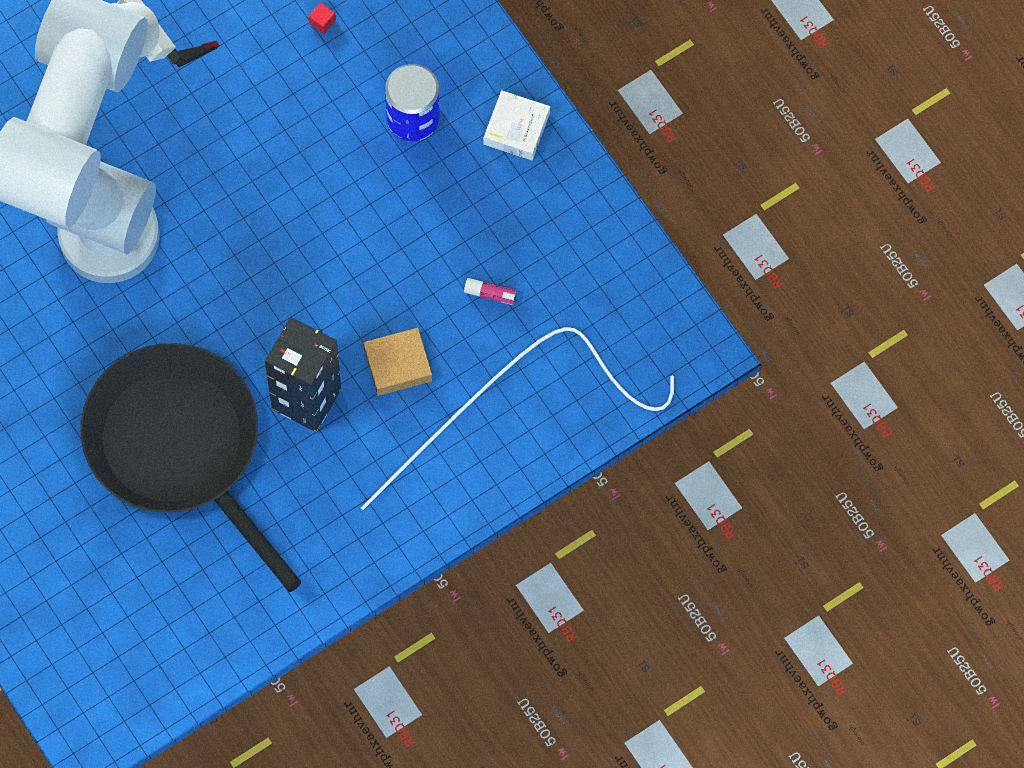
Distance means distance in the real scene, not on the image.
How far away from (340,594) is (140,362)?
42.1 centimetres

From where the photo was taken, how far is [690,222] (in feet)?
20.144

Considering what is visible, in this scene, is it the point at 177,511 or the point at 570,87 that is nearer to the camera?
the point at 177,511

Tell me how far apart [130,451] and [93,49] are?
1.904 feet

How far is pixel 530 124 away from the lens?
5.223m

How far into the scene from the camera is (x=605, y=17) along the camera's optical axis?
625.1 cm

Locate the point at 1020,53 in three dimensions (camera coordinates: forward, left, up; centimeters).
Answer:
(624.3, -84.6, 55.0)

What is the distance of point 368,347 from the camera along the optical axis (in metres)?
5.115

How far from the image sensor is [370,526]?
5.068 m

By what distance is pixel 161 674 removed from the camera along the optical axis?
16.404 feet

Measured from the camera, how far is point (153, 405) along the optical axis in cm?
511.2

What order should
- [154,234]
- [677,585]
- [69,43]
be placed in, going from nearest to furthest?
1. [69,43]
2. [154,234]
3. [677,585]

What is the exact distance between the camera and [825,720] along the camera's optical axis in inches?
231.66

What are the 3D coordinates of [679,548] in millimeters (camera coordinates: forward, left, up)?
(5968, -266, -262)

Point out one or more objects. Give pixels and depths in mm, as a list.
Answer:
- box [303,374]: 4912 mm
- pan [176,436]: 5099 mm

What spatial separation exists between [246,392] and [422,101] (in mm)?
468

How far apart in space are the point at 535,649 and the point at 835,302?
0.760 m

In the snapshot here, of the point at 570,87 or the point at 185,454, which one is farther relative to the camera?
the point at 570,87
